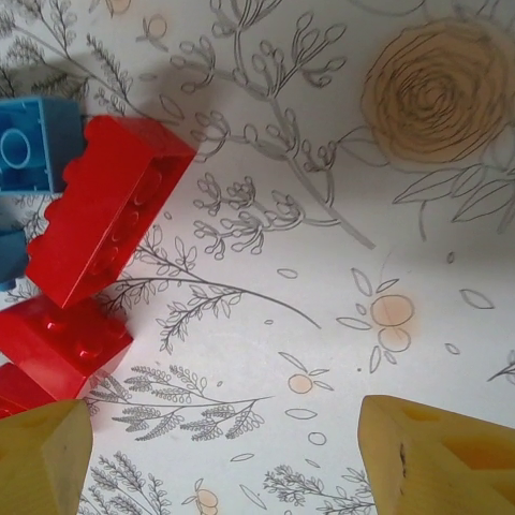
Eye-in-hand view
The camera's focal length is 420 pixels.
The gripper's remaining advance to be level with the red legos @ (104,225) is 0.050 meters.
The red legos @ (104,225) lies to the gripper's left.
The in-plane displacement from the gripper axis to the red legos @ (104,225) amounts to 0.036 meters left and 0.027 meters up.
